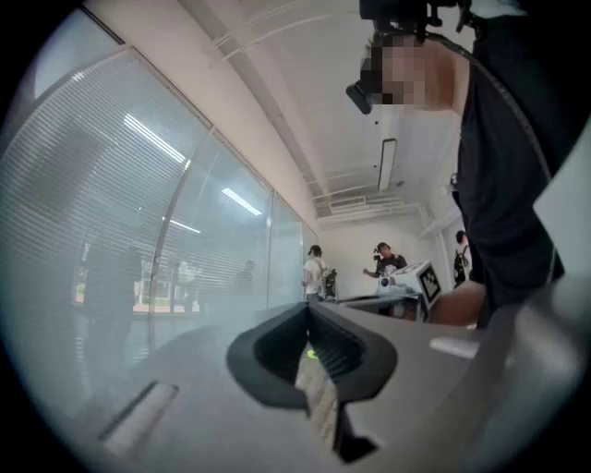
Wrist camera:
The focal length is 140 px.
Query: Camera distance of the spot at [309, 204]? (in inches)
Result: 129.8 inches
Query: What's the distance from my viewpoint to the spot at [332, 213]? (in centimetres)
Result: 365.4 centimetres
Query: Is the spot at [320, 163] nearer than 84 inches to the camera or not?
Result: No
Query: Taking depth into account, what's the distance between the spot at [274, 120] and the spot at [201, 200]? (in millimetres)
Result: 1974 millimetres
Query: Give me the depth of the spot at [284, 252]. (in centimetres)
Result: 188.5 centimetres
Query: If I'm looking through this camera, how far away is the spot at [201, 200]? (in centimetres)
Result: 86.0 centimetres
